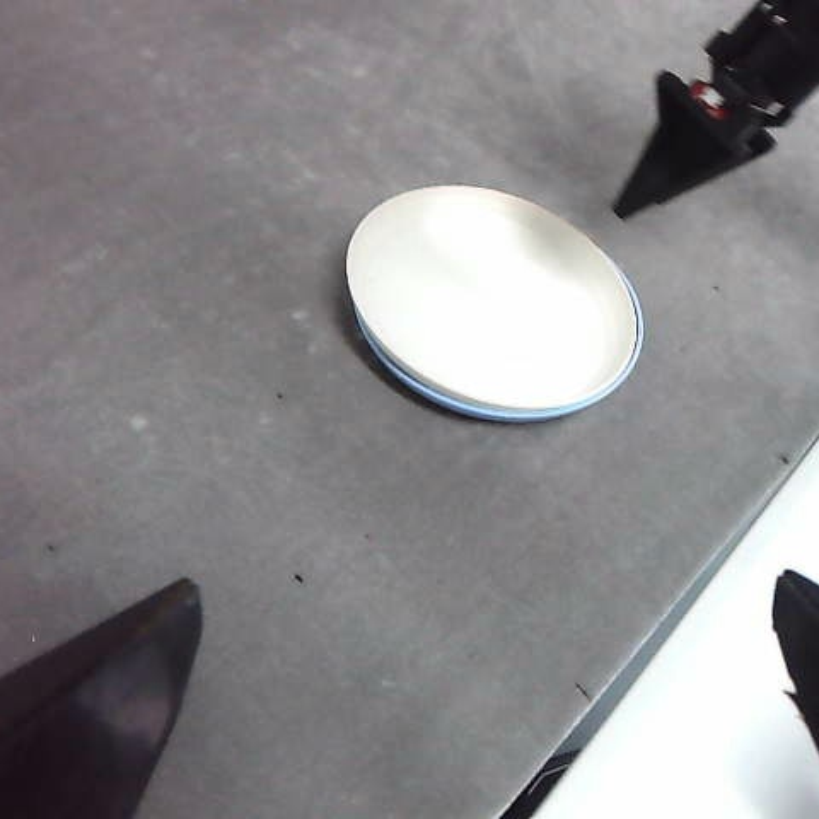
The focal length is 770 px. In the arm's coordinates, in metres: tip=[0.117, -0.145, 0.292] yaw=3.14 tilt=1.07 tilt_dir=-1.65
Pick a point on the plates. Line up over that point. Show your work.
Plates: pixel (495, 299)
Spot straight below the gripper: below the image
Error right in the image ≈ 0.039 m
Error up in the image ≈ 0.360 m
Image right, in the arm's axes = (cos(yaw), sin(yaw)) = (cos(3.14), sin(3.14)) = (-1.000, 0.002)
Image up, in the arm's axes = (-sin(yaw), cos(yaw)) = (-0.002, -1.000)
Move = error right × image right + error up × image up = 0.039 × (-1.000, 0.002) + 0.360 × (-0.002, -1.000) = (-0.040, -0.360) m
New position = tip + move = (0.117, -0.145) + (-0.040, -0.360) = (0.077, -0.505) m
Distance to move = √((-0.040)² + (-0.360)²) = 0.362 m
Lined up before moving (within 0.02 m)? 0.362 ≥ 0.02, so no
